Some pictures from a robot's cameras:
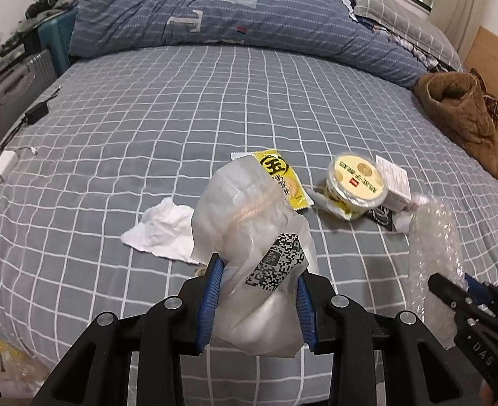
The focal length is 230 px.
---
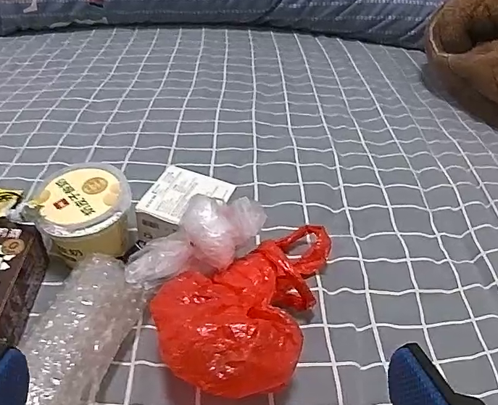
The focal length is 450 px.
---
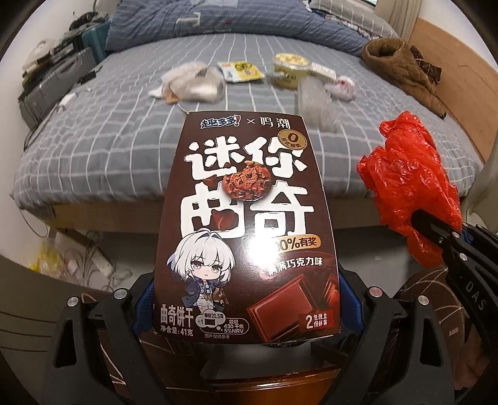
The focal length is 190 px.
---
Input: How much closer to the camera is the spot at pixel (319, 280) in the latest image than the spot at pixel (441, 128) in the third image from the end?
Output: 0.485 m
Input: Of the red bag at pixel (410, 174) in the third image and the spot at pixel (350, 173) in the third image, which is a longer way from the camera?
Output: the spot at pixel (350, 173) in the third image
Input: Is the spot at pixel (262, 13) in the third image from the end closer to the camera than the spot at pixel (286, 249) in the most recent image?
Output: no
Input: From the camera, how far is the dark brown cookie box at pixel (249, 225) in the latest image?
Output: 0.093 m
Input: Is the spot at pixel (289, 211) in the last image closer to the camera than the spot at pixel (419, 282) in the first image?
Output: yes
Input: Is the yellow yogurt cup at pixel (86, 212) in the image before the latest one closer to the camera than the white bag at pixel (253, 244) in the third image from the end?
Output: no
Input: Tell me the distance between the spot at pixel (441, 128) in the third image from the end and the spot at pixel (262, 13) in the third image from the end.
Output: 0.735 m
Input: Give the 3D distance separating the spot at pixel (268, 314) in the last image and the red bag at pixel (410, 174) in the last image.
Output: 0.142 m
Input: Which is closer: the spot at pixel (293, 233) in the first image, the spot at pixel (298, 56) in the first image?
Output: the spot at pixel (293, 233) in the first image
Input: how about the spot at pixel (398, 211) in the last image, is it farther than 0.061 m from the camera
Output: yes
